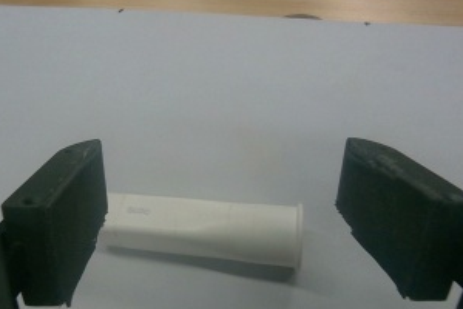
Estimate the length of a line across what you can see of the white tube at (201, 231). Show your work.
Physical size ≈ 2.3 cm
Edge pixels: (199, 256), (204, 200)
Size in pixels = √((204 − 199)² + (256 − 200)²) = 56 px
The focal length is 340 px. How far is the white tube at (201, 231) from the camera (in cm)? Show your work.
Distance = focal length × physical size ÷ size in pixels = 340 × 2.3 ÷ 56 = 14.0 cm
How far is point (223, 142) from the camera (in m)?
0.189
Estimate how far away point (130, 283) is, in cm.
14.6
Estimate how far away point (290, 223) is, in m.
0.128
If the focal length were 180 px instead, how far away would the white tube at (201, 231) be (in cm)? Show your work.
Distance = focal length × physical size ÷ size in pixels = 180 × 2.3 ÷ 56 = 7.4 cm
